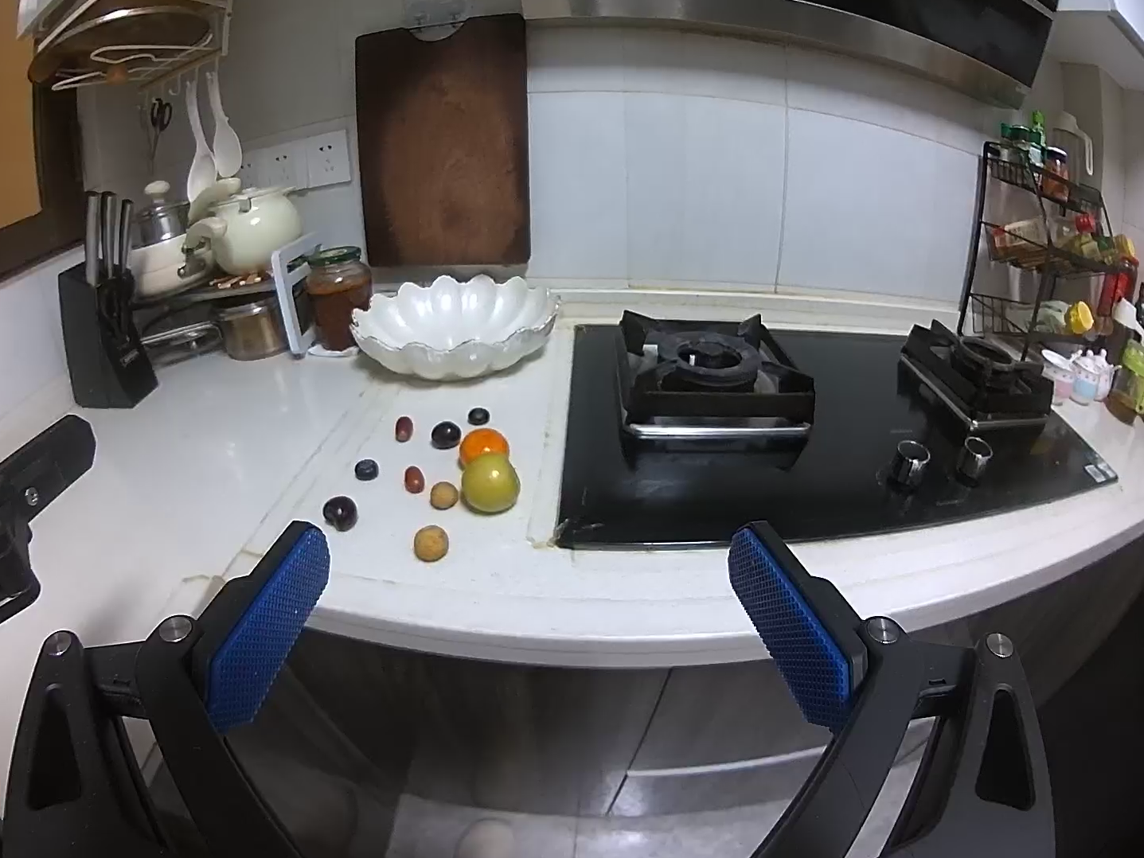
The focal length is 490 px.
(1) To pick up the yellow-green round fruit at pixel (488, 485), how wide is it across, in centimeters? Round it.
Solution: ~5 centimetres
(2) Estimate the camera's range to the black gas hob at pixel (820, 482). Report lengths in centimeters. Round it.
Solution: ~38 centimetres
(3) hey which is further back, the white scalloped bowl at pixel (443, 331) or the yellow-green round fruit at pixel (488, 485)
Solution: The white scalloped bowl
